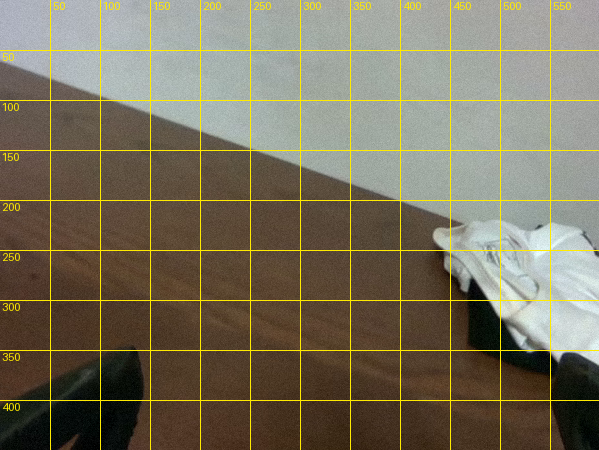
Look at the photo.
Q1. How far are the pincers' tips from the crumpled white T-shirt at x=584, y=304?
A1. Something like 377 millimeters.

